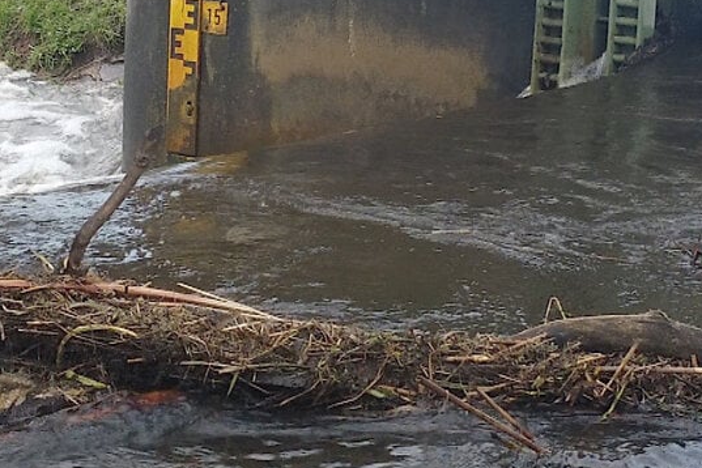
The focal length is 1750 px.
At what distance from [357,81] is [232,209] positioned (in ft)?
12.8

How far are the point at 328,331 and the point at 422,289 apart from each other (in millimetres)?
1378

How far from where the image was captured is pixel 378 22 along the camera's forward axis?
10.8m

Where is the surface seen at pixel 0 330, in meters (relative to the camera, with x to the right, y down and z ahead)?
(-0.90, 0.25, 4.49)

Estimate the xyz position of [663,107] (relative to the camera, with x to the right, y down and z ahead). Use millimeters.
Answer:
(1636, -661, 9205)

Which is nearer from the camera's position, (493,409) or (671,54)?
(493,409)

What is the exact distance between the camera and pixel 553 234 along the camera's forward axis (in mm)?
6651

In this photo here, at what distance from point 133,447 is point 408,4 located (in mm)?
6928

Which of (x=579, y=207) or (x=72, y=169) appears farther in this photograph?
(x=72, y=169)

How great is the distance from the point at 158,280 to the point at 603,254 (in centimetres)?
163

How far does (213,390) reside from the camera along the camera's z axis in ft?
14.7

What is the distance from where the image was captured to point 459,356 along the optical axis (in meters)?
4.46

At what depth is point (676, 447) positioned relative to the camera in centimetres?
420

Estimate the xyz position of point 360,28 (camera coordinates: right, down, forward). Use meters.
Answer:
(0.06, -1.28, 10.85)

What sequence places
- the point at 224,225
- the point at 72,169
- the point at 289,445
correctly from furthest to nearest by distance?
the point at 72,169 → the point at 224,225 → the point at 289,445

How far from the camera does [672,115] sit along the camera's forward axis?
29.6 ft

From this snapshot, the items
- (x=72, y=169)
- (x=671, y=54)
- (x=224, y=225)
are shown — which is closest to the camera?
(x=224, y=225)

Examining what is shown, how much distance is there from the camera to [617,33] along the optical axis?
35.6ft

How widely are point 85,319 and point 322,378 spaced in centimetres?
64

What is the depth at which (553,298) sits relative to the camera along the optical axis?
16.2 ft

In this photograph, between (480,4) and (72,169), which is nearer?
(480,4)

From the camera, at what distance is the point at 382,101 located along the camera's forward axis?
1083 centimetres

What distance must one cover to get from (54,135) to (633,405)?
9.91 meters
